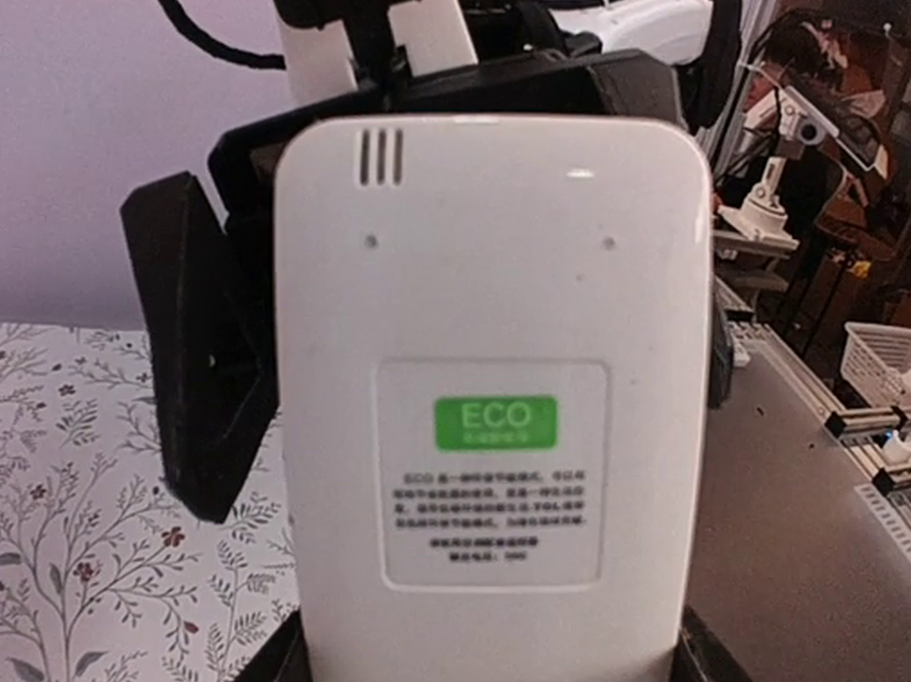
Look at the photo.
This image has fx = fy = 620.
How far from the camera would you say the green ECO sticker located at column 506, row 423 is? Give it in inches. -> Roughly 2.9 in.
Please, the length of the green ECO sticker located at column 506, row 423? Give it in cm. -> It measures roughly 1.5 cm.
